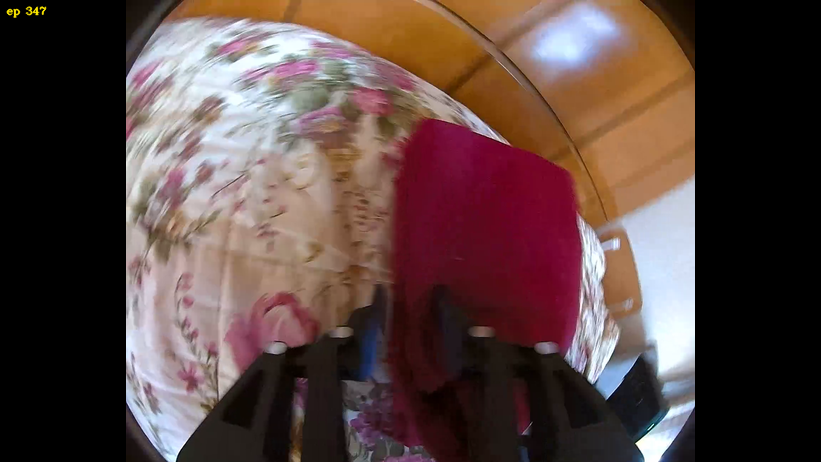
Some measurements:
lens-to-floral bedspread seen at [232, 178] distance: 10.5 cm.
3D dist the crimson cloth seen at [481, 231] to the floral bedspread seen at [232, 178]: 18.2 cm.
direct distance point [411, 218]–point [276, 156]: 11.1 cm.
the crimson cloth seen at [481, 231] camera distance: 16.0 cm.
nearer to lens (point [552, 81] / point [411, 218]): Point [411, 218].
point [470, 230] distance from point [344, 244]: 9.0 cm.
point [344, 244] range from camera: 14.0 cm.
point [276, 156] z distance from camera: 13.0 cm.
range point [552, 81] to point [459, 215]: 45.8 cm.
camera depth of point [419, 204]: 16.0 cm.
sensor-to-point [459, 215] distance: 16.0 cm.
